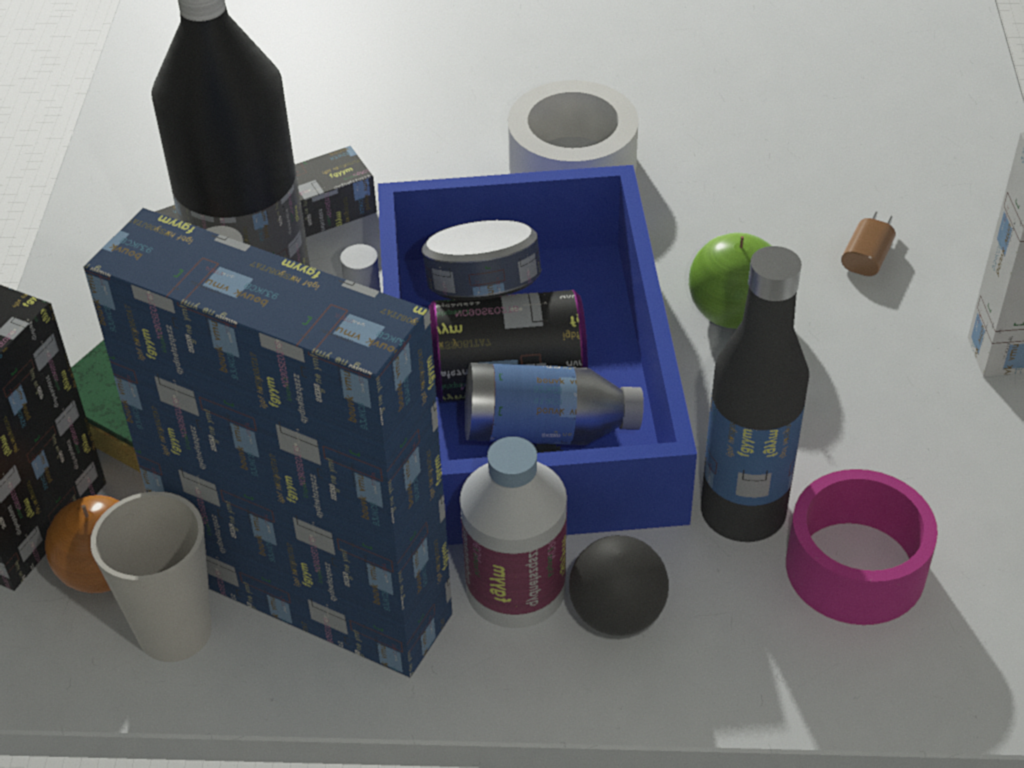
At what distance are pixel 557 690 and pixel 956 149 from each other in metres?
0.642

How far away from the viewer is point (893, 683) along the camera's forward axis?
1.048 meters

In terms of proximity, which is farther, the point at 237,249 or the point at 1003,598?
the point at 1003,598

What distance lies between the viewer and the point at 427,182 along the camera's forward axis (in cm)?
127.9

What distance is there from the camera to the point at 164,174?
1.409 metres

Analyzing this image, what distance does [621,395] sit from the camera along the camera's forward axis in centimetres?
114.8

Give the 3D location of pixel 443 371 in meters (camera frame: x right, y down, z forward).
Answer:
(-0.049, -0.009, 1.168)

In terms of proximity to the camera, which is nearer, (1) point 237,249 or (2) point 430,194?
(1) point 237,249

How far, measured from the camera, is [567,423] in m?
1.130

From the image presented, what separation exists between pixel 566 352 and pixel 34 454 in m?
0.369

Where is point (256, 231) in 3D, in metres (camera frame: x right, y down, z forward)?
(-0.178, -0.106, 1.147)

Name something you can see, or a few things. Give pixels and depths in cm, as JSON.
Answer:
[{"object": "cylinder", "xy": [361, 266], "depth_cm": 126.5}]

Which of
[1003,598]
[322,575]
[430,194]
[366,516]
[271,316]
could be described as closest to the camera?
[271,316]

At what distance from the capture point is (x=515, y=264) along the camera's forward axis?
1.182 metres

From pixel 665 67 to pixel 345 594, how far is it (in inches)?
26.75

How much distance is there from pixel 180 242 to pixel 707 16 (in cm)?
77.7

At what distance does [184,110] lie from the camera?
1076 millimetres

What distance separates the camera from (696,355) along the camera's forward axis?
1.250m
